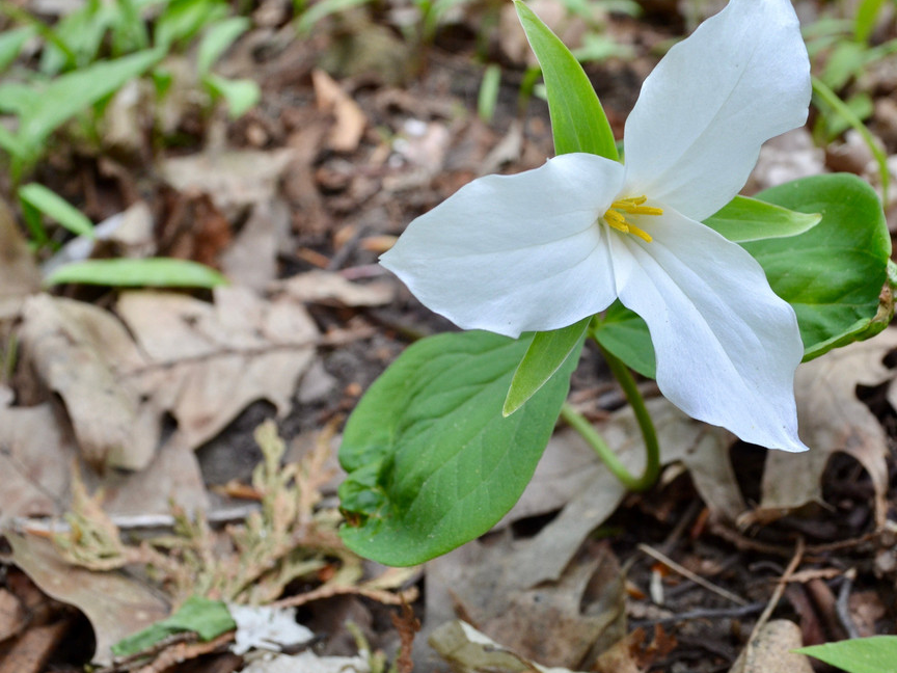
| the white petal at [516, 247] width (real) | 3 cm |
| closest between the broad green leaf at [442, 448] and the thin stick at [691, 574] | The broad green leaf |
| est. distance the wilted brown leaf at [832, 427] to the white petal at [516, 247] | 13 cm |
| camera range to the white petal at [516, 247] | 18 cm |
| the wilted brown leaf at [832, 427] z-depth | 27 cm |
